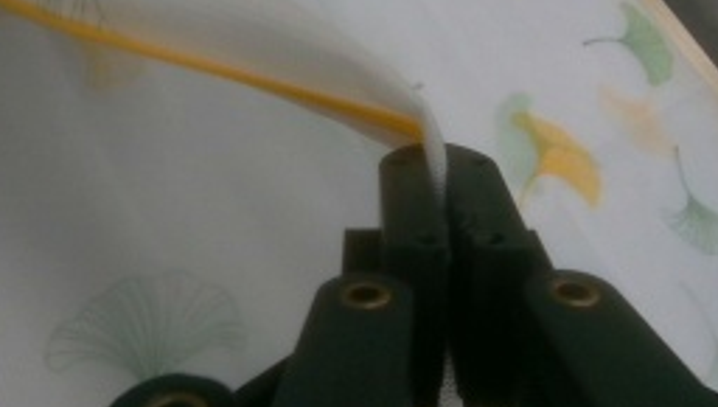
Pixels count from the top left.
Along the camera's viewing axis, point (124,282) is 188 mm out.
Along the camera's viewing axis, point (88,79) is 208 mm out.
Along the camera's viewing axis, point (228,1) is 168 mm out.
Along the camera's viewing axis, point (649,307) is 273 mm out.
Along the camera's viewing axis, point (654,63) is 352 mm out.
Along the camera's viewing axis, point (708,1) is 1983 mm out.
